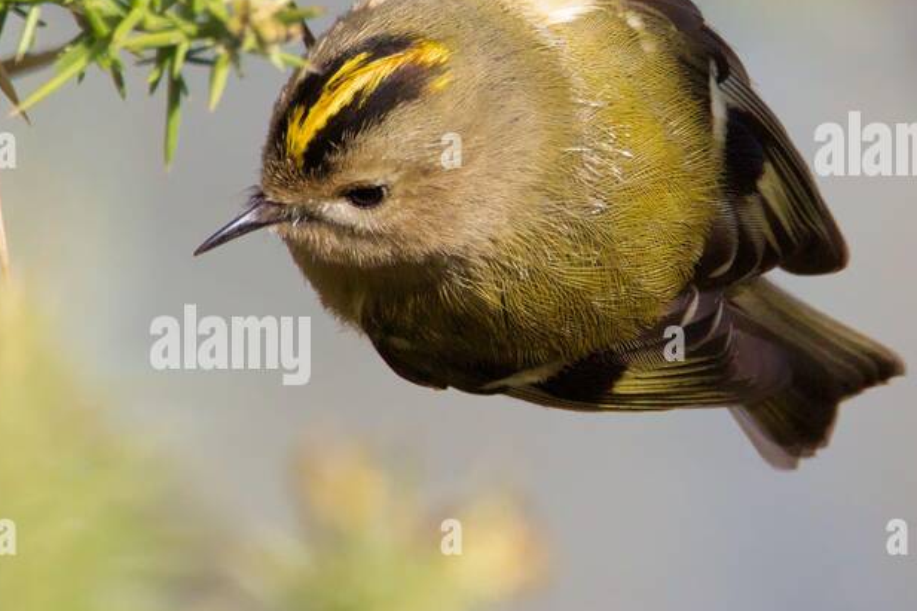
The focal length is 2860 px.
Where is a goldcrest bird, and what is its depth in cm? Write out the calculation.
Location: (558, 194)
Endpoints: (308, 61), (899, 373)
Apparent size = √((899 - 308)² + (373 - 61)²) = 668 px
Actual size ≈ 7.2 cm
Depth = focal length × actual size / apparent size = 2860 × 7.2 / 668 = 30.8 cm
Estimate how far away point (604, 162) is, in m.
0.306
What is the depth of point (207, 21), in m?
0.187
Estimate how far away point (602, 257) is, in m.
0.306
